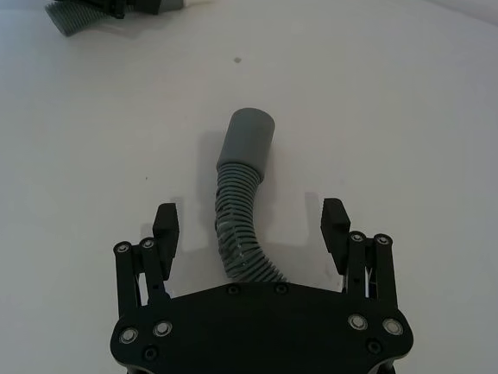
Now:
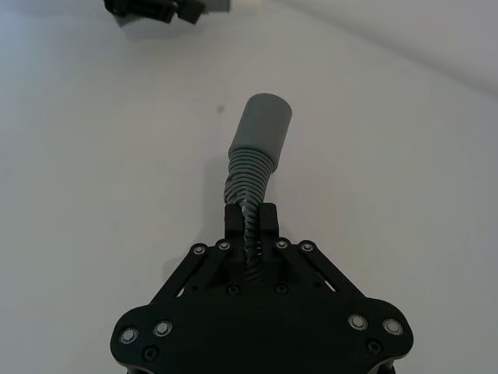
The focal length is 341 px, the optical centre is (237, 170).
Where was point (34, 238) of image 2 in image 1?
[65, 198]
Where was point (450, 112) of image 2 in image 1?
[473, 48]
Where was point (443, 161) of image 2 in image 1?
[468, 96]
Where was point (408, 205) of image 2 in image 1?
[436, 141]
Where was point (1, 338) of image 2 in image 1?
[47, 292]
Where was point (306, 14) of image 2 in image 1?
out of view
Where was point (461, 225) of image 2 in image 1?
[491, 158]
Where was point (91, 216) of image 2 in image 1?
[119, 172]
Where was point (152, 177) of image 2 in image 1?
[176, 131]
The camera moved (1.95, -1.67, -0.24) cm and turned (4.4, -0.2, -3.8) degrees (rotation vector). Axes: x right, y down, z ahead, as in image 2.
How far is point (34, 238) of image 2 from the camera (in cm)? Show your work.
Same point in image 1: (65, 198)
Lens distortion: small
With the camera's turn undone = (65, 198) rotated by (-4.4, 0.2, 3.8) degrees = (63, 213)
Shift in x = 63 - 34 = 29 px
Pixels from centre = 63 - 237 = -174 px
Depth = (focal length * move right - pixels from centre * move ahead) / shift = (341 * 1.95 - (-174) * (-0.24)) / 29 = (664.95 - 41.76) / 29 = 623.19 / 29 = 21.5 cm
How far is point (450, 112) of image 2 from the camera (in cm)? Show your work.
Same point in image 1: (473, 48)
Lens distortion: small
With the camera's turn undone = (473, 48) rotated by (-4.4, 0.2, 3.8) degrees = (476, 92)
Shift in x = 476 - 450 = 26 px
Pixels from centre = 476 - 237 = 239 px
Depth = (focal length * move right - pixels from centre * move ahead) / shift = (341 * 1.95 - 239 * (-0.24)) / 26 = (664.95 - (-57.36)) / 26 = 722.31 / 26 = 27.8 cm
